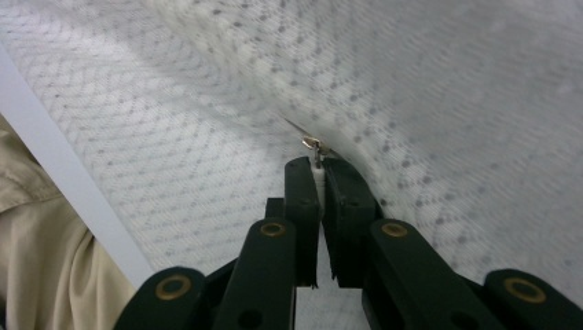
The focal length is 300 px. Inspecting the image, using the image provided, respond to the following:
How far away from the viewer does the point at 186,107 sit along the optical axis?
138 millimetres

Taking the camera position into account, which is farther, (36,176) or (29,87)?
(36,176)

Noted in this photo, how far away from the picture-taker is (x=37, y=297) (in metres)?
0.203

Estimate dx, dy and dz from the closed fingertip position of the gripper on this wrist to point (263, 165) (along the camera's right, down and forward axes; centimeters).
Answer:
(-2.0, -0.6, 1.1)

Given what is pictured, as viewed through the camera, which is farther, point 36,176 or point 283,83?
point 36,176

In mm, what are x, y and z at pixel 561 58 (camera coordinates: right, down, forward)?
(93, -37, 102)

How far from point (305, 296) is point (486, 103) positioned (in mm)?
97

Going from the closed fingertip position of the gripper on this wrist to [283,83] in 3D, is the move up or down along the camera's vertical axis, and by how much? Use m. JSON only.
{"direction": "up", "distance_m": 0.040}

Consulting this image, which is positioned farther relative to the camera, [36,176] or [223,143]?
[36,176]

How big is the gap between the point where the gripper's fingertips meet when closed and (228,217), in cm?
4.2

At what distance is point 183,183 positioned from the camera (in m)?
0.134

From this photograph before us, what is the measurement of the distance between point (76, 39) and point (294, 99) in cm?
11.6

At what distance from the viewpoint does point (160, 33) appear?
0.453 ft

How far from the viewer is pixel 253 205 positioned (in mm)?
121

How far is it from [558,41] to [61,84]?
0.207 metres

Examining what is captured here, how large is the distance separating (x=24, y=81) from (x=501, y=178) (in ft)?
0.721

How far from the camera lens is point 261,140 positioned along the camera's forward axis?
126mm

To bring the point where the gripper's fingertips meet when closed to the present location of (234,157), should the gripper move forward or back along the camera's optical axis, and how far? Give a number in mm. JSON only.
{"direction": "forward", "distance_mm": 21}

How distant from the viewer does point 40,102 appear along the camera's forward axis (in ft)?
0.475

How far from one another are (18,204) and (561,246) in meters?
0.282

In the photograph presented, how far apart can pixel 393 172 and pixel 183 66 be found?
0.104 metres

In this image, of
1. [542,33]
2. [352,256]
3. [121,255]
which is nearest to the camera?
[352,256]

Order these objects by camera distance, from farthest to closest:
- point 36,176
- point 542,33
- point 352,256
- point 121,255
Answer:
point 36,176
point 121,255
point 542,33
point 352,256

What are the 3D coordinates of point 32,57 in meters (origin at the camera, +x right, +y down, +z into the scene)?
(-0.128, -0.053, 0.147)

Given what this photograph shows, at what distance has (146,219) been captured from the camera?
0.133 metres

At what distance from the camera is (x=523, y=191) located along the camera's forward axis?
107 millimetres

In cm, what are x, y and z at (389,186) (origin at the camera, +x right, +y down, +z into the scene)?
(3.4, 0.7, 10.2)
